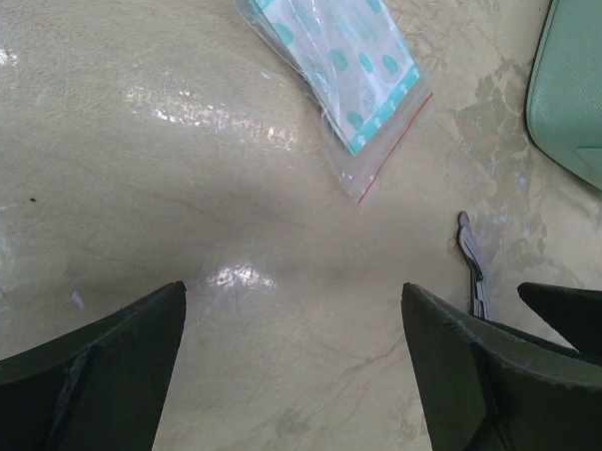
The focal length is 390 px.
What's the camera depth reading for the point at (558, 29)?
about 261 mm

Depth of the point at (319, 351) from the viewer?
about 222 mm

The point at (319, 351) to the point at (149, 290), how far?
about 103 mm

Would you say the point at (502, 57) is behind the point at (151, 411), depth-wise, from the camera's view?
yes

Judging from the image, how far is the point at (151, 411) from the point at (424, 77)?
about 214 mm

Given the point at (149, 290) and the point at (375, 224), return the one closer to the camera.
the point at (149, 290)

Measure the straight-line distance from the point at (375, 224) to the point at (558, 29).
about 194 mm

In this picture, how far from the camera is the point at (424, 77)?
about 225 mm

